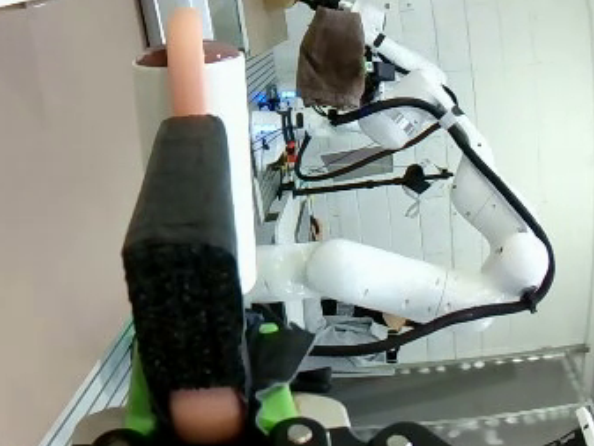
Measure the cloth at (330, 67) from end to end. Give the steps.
Actual size ≈ 16.0 cm
Opposite edges: (330, 9), (330, 106)
Size in pixels = 106 − 9 = 97 px
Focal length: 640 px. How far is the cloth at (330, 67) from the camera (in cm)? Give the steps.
Depth = focal length × actual size ÷ size in pixels = 640 × 16.0 ÷ 97 = 105.6 cm
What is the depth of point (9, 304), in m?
0.492
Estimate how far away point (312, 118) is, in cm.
248.0
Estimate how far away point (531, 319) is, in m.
4.105
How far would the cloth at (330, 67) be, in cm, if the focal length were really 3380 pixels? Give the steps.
Depth = focal length × actual size ÷ size in pixels = 3380 × 16.0 ÷ 97 = 557.5 cm
